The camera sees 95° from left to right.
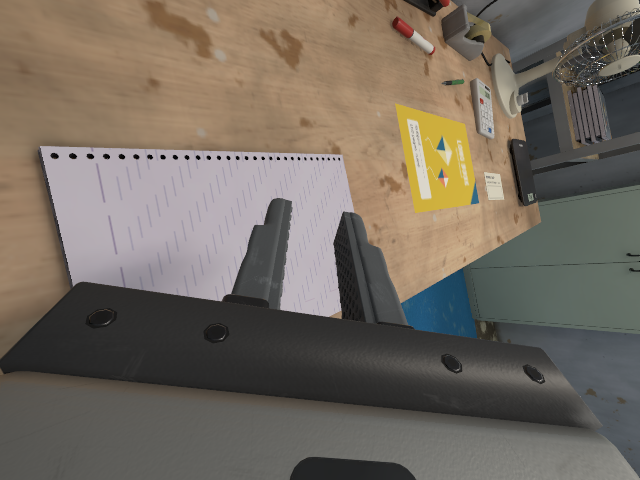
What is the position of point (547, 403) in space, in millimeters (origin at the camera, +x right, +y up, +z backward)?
(48, -34, -61)

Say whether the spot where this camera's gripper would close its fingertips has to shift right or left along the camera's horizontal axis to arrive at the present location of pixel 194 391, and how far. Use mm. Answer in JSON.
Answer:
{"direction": "left", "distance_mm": 17}

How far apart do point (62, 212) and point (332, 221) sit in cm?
26.0

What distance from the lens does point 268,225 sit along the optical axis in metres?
0.12

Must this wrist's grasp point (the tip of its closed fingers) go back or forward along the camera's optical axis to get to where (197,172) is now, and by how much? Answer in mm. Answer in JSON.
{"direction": "forward", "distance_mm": 117}

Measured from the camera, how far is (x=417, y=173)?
548mm

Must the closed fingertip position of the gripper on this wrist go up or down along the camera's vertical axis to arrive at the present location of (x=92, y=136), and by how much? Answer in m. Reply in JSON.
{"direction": "up", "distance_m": 0.072}

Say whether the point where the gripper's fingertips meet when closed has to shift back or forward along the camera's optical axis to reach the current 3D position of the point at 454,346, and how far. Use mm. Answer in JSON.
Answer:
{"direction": "back", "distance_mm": 84}

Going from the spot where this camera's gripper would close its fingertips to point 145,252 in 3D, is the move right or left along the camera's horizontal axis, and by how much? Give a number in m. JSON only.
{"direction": "left", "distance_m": 0.136}

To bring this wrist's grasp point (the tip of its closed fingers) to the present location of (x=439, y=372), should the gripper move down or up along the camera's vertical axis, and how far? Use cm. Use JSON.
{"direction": "down", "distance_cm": 3.7}

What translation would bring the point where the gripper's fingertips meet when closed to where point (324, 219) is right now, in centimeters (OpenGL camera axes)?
(0.9, 1.6, -21.4)

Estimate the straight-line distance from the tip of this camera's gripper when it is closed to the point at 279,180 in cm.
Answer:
19.0

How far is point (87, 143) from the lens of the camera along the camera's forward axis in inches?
8.93

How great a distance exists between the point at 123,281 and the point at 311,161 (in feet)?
0.77

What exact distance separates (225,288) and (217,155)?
12.8 cm

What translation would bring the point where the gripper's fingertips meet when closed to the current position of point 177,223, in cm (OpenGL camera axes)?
(-12.0, 0.5, -10.1)

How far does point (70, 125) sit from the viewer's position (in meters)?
0.22

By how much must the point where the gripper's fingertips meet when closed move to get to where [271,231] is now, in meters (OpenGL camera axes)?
(-0.016, -0.006, 0.037)

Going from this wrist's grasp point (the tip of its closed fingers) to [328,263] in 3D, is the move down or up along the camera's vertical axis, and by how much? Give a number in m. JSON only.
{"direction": "down", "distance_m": 0.038}

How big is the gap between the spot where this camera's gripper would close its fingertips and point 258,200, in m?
0.17
